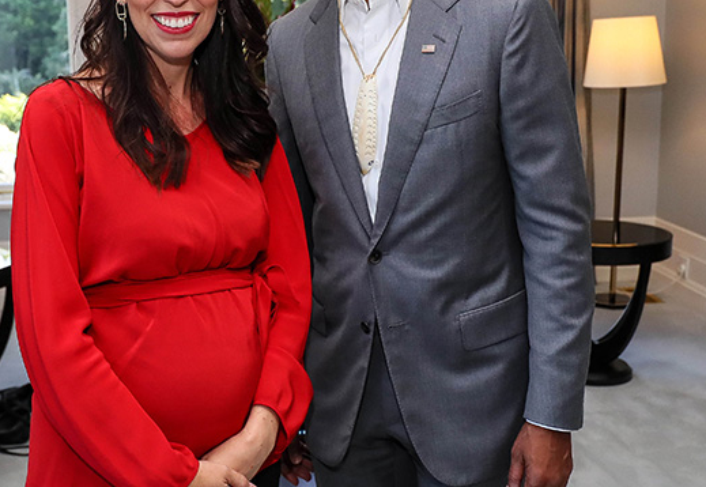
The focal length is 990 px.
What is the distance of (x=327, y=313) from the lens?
4.97 feet

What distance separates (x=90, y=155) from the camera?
1.20 m

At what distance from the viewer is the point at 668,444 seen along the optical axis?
3.44 metres

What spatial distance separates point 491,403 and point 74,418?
0.62 metres

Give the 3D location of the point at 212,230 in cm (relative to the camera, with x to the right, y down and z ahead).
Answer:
(-18, -2, 128)

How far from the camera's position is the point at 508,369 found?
4.86 feet

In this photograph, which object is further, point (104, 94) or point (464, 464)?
point (464, 464)

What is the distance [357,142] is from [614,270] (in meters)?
3.99

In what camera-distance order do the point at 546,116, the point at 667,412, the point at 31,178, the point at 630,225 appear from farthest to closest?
the point at 630,225 > the point at 667,412 > the point at 546,116 > the point at 31,178

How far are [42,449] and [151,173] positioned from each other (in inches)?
15.3

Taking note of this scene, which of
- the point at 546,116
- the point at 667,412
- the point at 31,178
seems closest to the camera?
the point at 31,178

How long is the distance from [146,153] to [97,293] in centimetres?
19

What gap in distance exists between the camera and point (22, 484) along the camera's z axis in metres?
3.12

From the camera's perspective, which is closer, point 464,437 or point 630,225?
point 464,437

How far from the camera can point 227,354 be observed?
131 centimetres

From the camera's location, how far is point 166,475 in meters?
1.20

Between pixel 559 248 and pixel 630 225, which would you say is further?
pixel 630 225

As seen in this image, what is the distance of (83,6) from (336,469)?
4058mm

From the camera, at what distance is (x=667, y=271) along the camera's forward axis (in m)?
5.54

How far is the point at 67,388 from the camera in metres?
1.17

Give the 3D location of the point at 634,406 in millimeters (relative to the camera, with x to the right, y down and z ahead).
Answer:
(1045, 605, 3784)

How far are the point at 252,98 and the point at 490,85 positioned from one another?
334mm

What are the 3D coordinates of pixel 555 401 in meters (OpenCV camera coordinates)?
(0.29, 0.22, 1.43)
